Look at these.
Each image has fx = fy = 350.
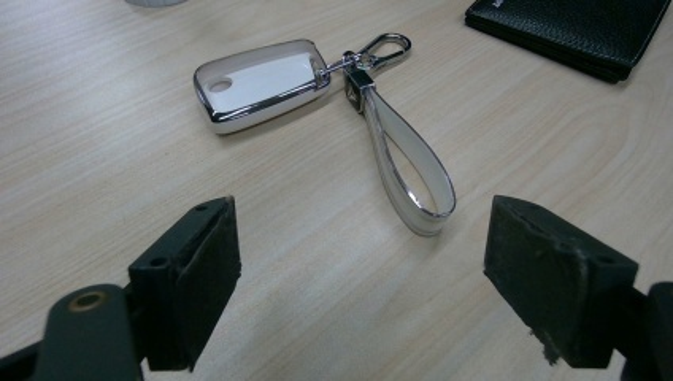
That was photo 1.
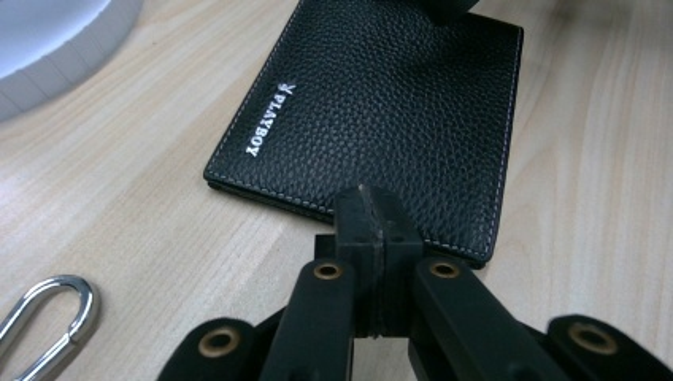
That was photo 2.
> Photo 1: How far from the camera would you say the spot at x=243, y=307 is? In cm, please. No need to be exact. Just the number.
12
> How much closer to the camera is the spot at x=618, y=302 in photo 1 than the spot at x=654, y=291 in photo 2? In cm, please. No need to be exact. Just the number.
5
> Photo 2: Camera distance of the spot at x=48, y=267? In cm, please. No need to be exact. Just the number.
11
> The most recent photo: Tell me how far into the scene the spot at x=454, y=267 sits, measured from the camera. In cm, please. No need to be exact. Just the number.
7
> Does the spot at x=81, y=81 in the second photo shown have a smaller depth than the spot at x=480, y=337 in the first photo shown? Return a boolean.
false
